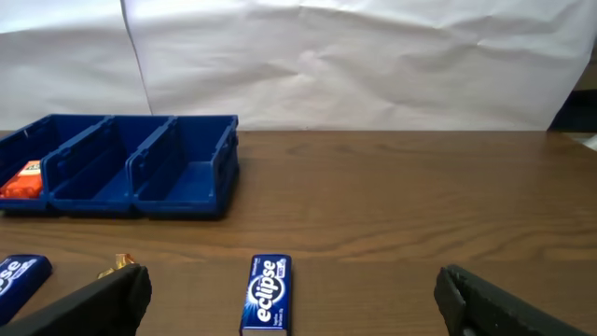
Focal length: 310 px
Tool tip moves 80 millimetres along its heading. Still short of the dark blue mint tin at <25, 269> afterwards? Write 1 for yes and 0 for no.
1
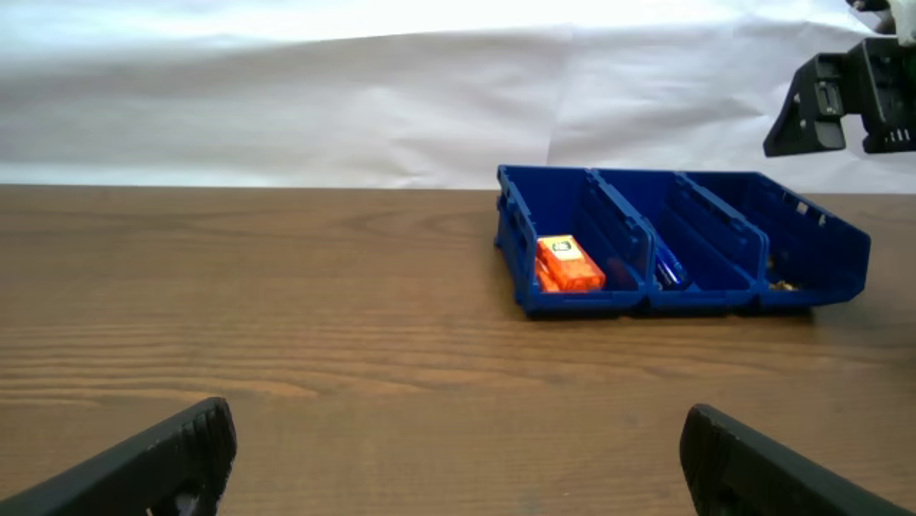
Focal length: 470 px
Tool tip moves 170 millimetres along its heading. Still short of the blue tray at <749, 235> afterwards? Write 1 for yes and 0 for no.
1
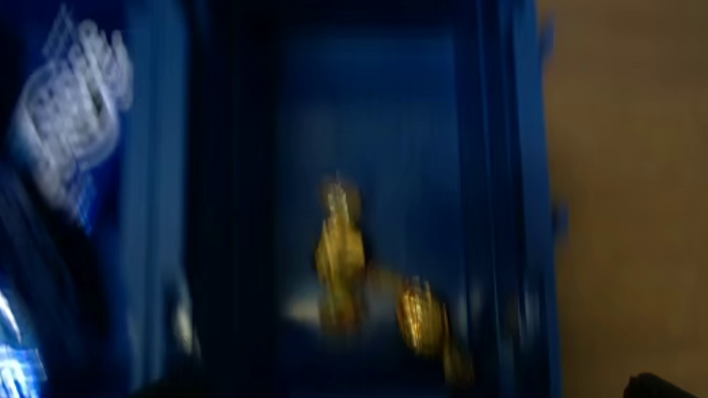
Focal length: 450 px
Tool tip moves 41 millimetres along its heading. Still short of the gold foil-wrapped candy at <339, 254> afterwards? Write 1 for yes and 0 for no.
1
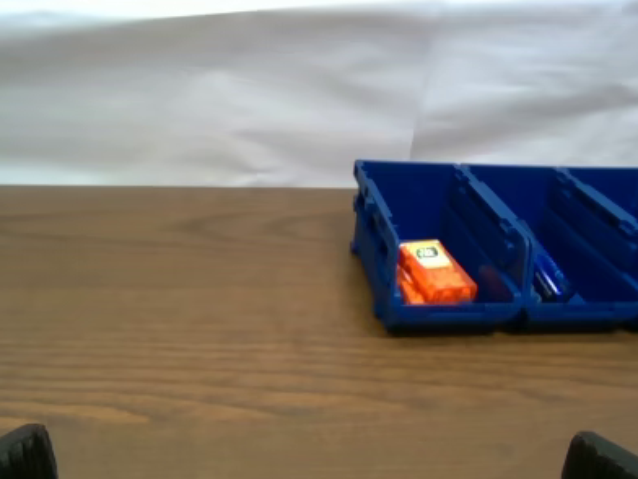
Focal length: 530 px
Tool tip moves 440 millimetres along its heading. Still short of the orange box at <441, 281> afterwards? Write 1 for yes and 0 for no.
0
